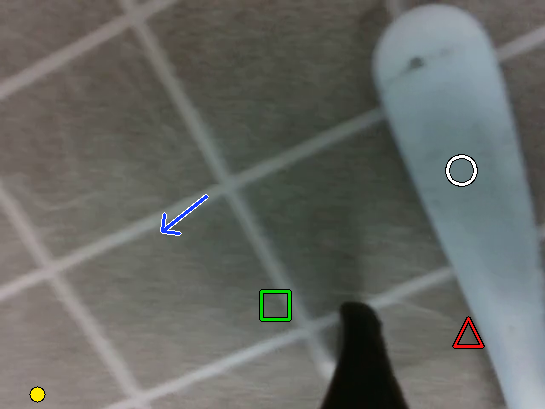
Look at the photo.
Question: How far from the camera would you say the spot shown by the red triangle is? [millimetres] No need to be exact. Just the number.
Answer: 125

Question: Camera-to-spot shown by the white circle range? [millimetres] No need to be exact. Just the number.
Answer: 111

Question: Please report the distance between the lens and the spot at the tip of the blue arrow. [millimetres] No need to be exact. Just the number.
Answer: 123

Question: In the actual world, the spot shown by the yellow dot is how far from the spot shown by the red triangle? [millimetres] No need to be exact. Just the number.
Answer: 111

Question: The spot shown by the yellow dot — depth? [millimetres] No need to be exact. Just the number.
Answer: 136

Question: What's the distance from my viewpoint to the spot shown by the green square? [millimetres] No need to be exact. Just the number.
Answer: 126

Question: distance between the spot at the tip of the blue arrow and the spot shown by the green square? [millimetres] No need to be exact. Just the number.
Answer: 33

